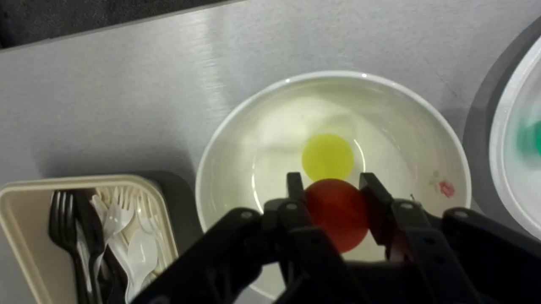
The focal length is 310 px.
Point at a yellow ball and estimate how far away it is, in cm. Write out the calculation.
Position in the image: (326, 153)
Endpoints: (301, 158), (353, 155)
Size in pixels = √((353 − 301)² + (158 − 155)²) = 52 px
Physical size ≈ 4.2 cm
Distance from the camera = focal length × physical size / size in pixels = 310 × 4.2 / 52 = 25.0 cm
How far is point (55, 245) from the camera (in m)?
0.32
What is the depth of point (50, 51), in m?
0.27
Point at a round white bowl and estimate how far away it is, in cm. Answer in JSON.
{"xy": [225, 169], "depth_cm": 24.7}
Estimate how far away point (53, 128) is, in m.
0.29
